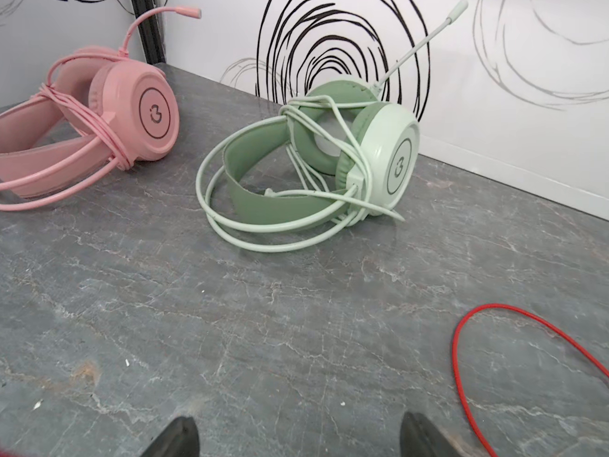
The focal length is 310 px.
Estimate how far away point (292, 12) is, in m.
0.50
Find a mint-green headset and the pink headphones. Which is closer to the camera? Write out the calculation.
Mint-green headset: at (371, 168), depth ≈ 26.8 cm
Pink headphones: at (126, 123), depth ≈ 32.8 cm
Comparison: 26.8 < 32.8
Closer: mint-green headset
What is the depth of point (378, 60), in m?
0.46
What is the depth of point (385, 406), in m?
0.21
